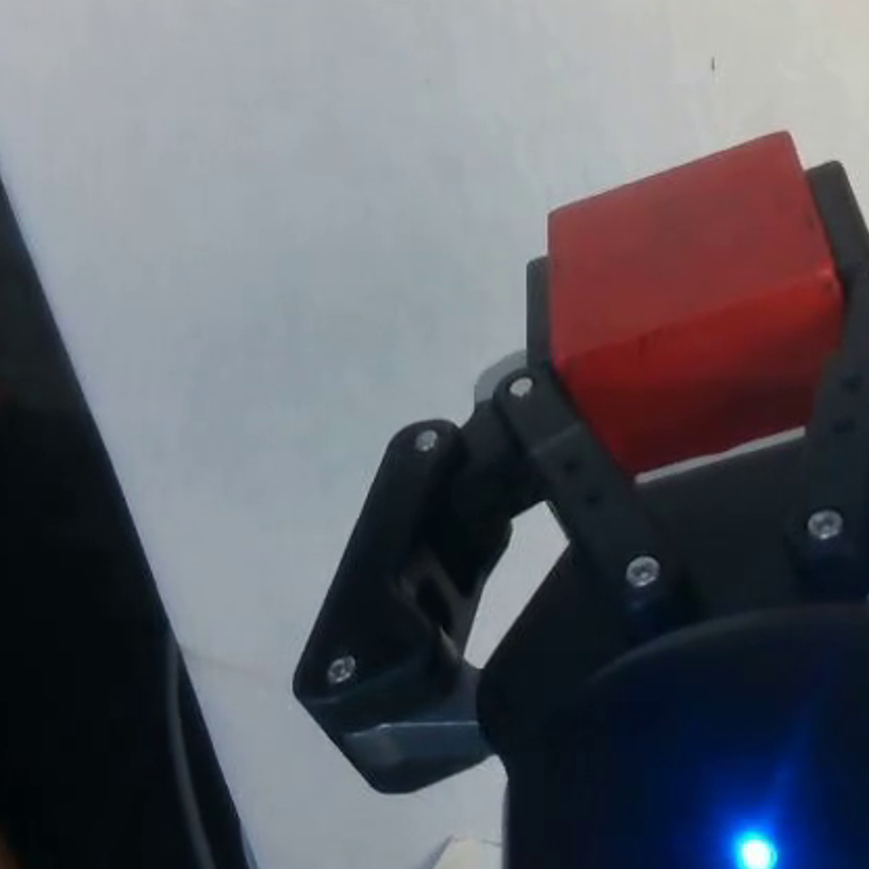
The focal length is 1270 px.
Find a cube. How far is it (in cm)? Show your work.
Location: (694, 301)
Edges: (551, 361), (833, 264)
Span in the image = √((833 - 551)² + (361 - 264)²) = 298 px
True span ≈ 4.2 cm
Depth = focal length × true span / span in the image = 1270 × 4.2 / 298 = 17.9 cm
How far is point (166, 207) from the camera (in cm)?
52.5
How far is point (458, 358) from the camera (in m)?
0.565
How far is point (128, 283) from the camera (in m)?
0.552
